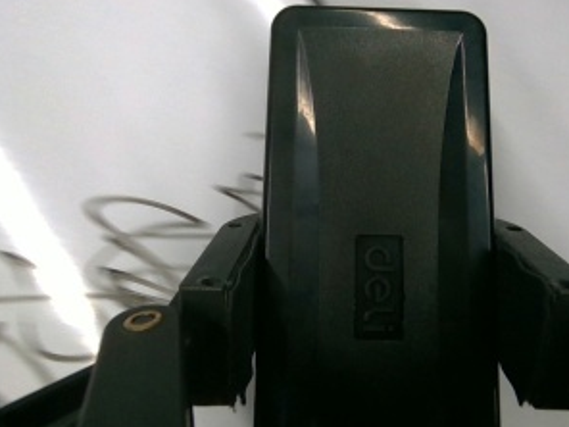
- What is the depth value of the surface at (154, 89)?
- Somewhere near 12.0 cm.
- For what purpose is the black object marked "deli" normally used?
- It appears to be a whiteboard eraser, which is normally used to wipe marker ink off a board.
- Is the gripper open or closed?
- Closed around an object.
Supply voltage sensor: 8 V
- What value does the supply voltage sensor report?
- The supply voltage sensor reports 8 V.
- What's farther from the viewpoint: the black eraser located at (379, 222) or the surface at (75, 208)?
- The surface at (75, 208) is further.
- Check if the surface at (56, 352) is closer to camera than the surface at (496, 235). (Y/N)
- N
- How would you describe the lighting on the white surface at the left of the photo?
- A bright streak of glare is reflected on the white surface.
